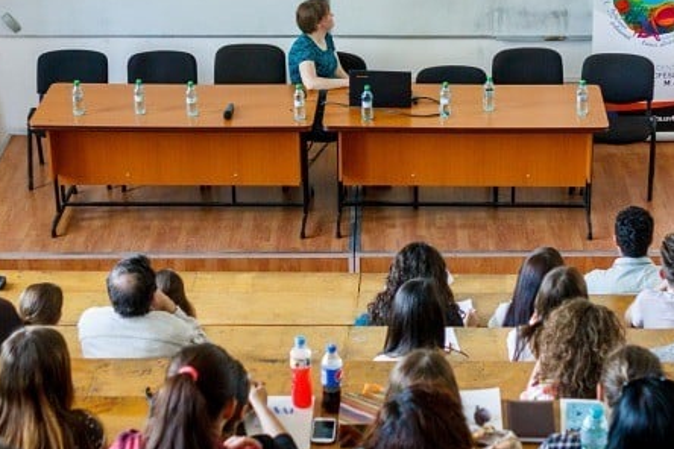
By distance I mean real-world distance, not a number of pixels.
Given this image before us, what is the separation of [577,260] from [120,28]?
11.9ft

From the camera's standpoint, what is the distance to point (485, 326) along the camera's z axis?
6.03 meters

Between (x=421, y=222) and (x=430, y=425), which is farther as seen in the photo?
(x=421, y=222)

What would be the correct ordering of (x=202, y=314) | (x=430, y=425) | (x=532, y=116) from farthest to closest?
(x=532, y=116)
(x=202, y=314)
(x=430, y=425)

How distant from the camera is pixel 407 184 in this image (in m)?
8.04

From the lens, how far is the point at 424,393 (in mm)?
3310

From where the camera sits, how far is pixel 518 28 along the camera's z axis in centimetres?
916

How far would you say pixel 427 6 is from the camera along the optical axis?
9131mm

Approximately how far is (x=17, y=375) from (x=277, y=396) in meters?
1.05

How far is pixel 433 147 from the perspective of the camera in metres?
7.96

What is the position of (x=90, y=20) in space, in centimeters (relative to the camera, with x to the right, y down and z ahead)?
(-170, -141, 925)

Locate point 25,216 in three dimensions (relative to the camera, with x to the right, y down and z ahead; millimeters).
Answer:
(-1937, -54, 8372)

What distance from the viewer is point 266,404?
429 centimetres

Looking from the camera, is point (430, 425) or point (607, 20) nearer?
point (430, 425)

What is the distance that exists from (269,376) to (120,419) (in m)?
0.70

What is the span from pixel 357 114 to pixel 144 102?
1.35 meters

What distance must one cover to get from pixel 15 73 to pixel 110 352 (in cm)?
478

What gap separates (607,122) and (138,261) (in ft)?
13.0

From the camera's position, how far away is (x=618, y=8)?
906cm

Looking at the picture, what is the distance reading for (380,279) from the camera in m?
7.23

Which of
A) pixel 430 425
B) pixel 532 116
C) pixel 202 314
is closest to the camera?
pixel 430 425

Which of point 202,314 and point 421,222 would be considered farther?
point 421,222

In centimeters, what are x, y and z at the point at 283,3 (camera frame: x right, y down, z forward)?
(-37, -152, 914)
